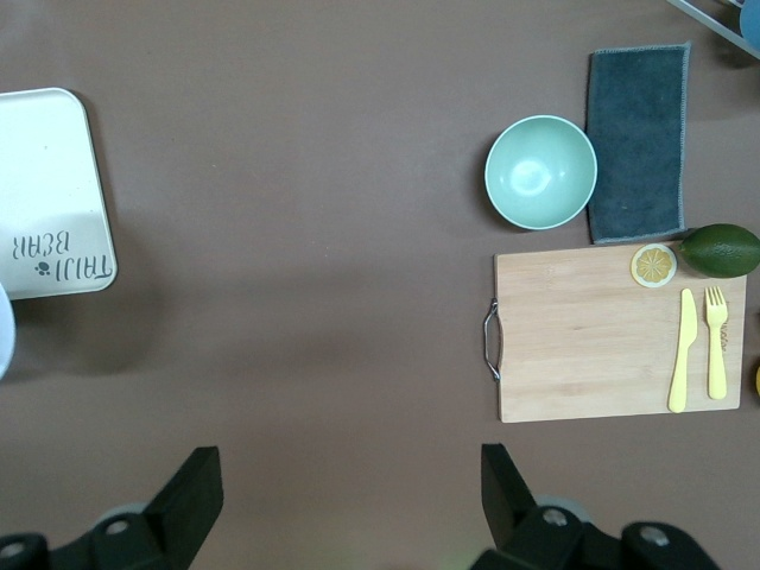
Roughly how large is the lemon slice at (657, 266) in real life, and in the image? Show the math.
True span ~ 5.9 cm
Endpoints: (631, 266), (676, 266)
Span in pixels = 676 - 631 = 45 px
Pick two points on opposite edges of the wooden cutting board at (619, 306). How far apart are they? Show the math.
True span ~ 23.6 cm
Endpoints: (616, 246), (626, 414)
Span in pixels = sqrt((626 - 616)**2 + (414 - 246)**2) = 168 px
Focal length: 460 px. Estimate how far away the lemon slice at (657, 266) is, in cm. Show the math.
Depth = focal length * true span / span in pixels = 460 * 5.9 / 45 = 60.3 cm
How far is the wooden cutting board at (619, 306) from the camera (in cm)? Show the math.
Depth = focal length * true span / span in pixels = 460 * 23.6 / 168 = 64.6 cm
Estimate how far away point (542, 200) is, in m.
0.58
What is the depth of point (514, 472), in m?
0.13
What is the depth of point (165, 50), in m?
0.58
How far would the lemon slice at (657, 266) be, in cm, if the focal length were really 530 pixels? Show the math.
Depth = focal length * true span / span in pixels = 530 * 5.9 / 45 = 69.5 cm
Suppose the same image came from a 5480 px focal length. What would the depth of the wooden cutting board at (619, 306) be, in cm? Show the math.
Depth = focal length * true span / span in pixels = 5480 * 23.6 / 168 = 769.8 cm
